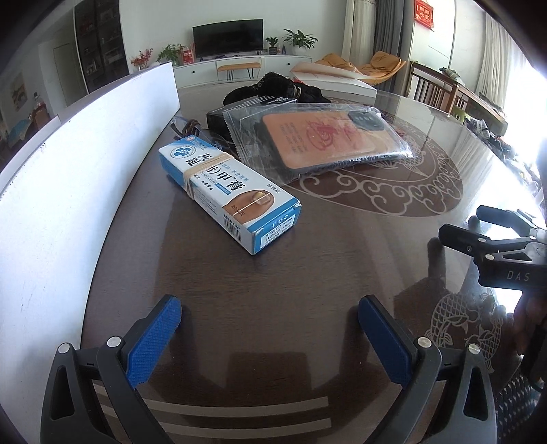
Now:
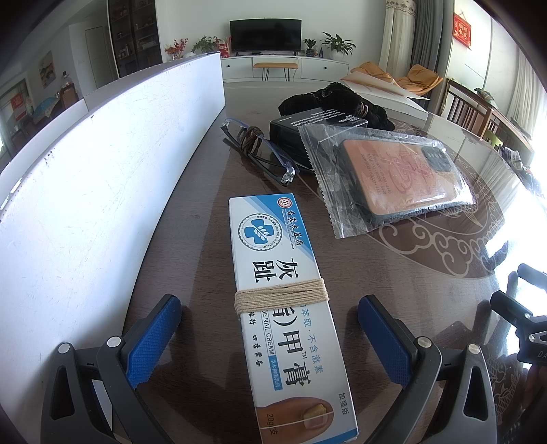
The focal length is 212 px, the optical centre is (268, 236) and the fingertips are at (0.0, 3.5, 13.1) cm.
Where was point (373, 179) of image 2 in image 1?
[289, 142]
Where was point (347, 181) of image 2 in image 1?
[267, 148]
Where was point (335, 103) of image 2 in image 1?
[268, 90]
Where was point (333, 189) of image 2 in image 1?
[251, 155]
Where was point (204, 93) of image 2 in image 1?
[157, 99]
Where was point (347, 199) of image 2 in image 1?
[265, 162]
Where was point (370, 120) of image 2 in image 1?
[303, 99]
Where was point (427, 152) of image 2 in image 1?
[354, 116]
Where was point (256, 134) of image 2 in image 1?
[193, 125]
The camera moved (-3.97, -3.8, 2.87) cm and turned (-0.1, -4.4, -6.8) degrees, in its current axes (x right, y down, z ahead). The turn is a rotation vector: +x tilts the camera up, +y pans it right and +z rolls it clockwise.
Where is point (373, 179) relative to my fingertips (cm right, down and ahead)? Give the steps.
Match in image 1: (289, 142)
Lens distortion: too large to triangulate
Depth: about 15.0 cm
Right of the camera: about 8.4 cm
Down from the camera: about -4.6 cm
From the fingertips = (right, down, depth) - fingertips = (8.4, -4.6, 15.0) - (0.0, 3.5, 13.1) = (8.4, -8.1, 1.9) cm
Is that point where the fingertips would close? no
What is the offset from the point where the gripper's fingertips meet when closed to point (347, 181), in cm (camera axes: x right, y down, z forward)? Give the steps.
Match in image 1: (267, 148)
Lens distortion: too large to triangulate
Depth: about 14.9 cm
Right of the camera: about 6.0 cm
Down from the camera: about -4.2 cm
From the fingertips = (right, down, depth) - fingertips = (6.0, -4.2, 14.9) - (0.0, 3.5, 13.1) = (6.0, -7.7, 1.8) cm
Is that point where the fingertips would close? no
